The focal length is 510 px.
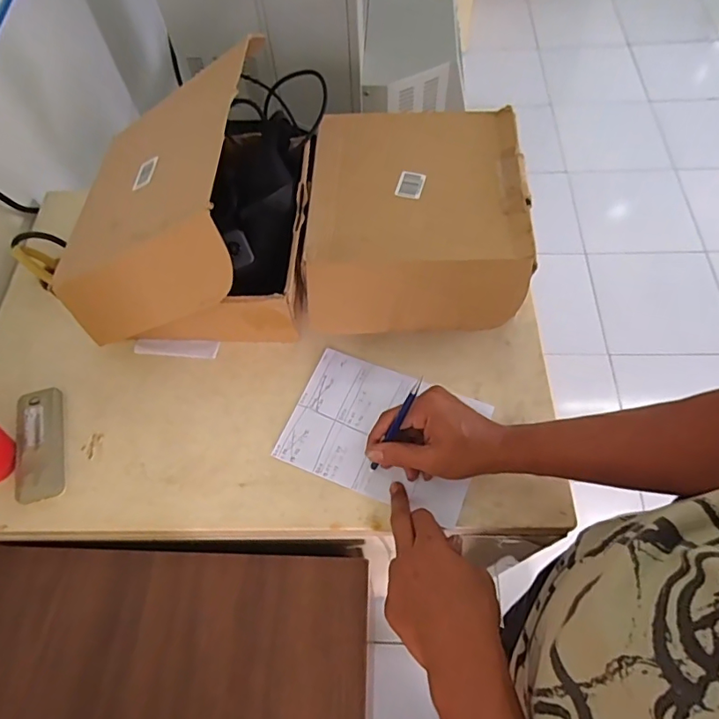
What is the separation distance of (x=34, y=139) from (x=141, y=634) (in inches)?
26.91

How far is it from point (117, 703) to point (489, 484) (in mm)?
421

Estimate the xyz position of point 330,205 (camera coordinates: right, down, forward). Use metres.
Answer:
(-0.033, -0.179, 0.599)

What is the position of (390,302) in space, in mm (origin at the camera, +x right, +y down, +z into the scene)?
(34, -62, 565)

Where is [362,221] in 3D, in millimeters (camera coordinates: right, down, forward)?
(4, -158, 590)

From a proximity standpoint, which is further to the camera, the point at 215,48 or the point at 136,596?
the point at 215,48

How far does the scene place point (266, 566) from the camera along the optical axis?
1.811 feet

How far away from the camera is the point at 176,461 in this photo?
1.868 feet

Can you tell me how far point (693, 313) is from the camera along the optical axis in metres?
1.880

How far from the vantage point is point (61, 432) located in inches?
22.63

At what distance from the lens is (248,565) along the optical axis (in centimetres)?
55.4

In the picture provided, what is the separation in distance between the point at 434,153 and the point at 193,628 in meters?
0.598

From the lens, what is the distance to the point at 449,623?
38.3 cm

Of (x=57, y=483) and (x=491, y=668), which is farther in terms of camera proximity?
(x=57, y=483)

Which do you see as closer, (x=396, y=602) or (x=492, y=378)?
(x=396, y=602)

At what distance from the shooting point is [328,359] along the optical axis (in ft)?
2.033

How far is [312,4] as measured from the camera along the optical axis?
0.746m

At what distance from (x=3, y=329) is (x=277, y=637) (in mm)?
480

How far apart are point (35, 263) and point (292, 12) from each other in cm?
51.6

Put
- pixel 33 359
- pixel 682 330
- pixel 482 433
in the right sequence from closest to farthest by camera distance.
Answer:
pixel 482 433 → pixel 33 359 → pixel 682 330

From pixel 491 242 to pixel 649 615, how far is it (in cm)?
38.8

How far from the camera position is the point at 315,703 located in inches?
19.91

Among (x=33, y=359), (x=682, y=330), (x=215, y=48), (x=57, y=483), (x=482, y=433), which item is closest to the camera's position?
(x=482, y=433)
